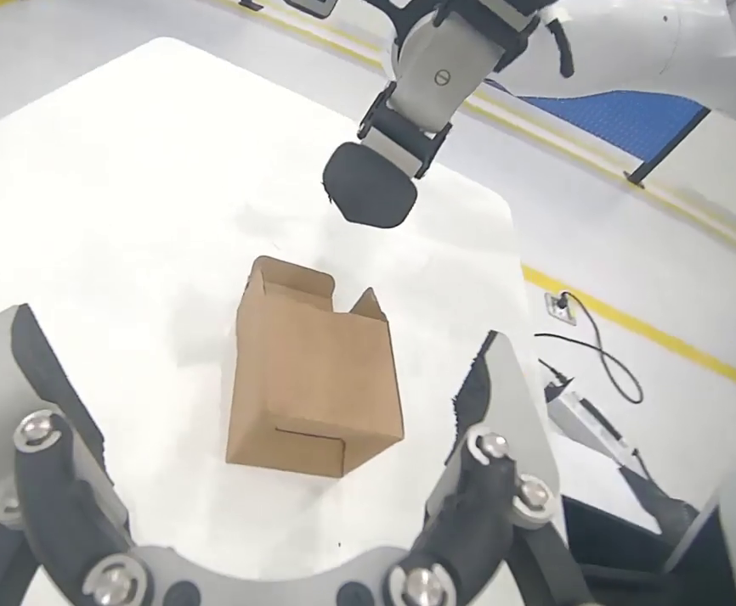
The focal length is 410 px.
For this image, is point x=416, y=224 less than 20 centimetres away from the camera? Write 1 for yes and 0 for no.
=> 0
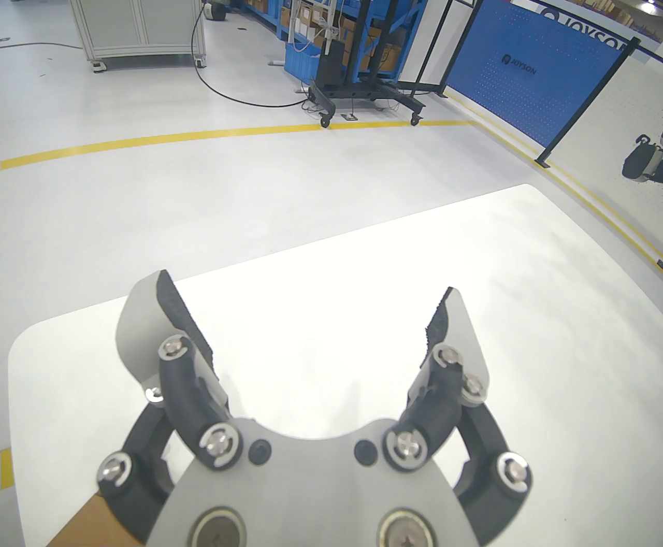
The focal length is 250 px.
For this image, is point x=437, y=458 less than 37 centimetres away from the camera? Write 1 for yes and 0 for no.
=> 1
